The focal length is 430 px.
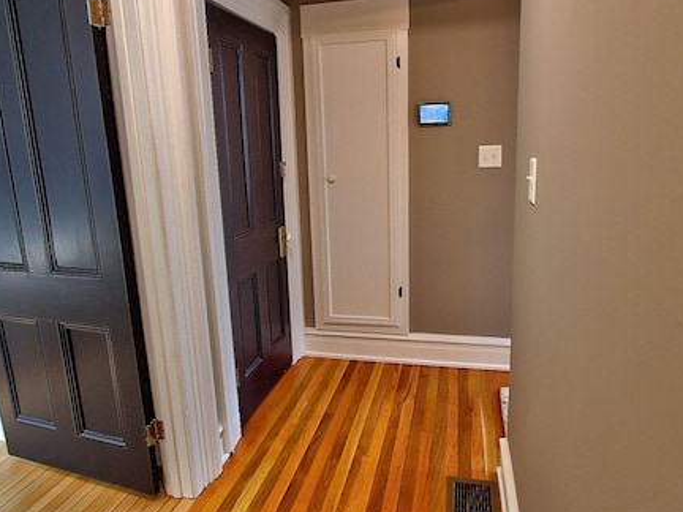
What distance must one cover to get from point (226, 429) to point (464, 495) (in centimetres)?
109

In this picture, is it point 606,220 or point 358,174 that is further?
point 358,174

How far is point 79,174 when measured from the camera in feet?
5.36

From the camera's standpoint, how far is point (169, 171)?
1633 millimetres

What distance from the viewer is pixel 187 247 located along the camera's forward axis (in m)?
1.73

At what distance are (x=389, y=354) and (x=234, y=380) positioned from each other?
119cm

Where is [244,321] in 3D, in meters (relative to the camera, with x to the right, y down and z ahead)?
(-0.51, 0.34, 2.31)

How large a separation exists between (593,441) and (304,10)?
8.79ft

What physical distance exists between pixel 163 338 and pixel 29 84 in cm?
110

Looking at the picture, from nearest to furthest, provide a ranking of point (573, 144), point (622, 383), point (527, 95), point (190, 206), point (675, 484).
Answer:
point (675, 484) → point (622, 383) → point (573, 144) → point (527, 95) → point (190, 206)

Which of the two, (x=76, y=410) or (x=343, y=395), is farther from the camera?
(x=343, y=395)

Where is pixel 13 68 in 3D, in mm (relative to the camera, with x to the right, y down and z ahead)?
(-1255, -721, 1634)

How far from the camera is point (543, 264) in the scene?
1.14 m

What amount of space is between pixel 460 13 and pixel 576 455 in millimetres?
2414

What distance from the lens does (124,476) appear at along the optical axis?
1.91m

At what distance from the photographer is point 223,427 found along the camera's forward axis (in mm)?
2068

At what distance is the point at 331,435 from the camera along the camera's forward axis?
2229 millimetres

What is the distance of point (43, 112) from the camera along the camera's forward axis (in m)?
1.64

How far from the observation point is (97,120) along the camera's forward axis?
1.56 metres

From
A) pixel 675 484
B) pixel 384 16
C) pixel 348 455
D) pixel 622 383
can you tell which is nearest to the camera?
pixel 675 484

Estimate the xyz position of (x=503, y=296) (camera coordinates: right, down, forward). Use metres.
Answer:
(1.02, 0.25, 2.70)

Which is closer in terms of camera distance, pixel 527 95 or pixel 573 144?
pixel 573 144

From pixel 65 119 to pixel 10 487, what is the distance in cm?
166
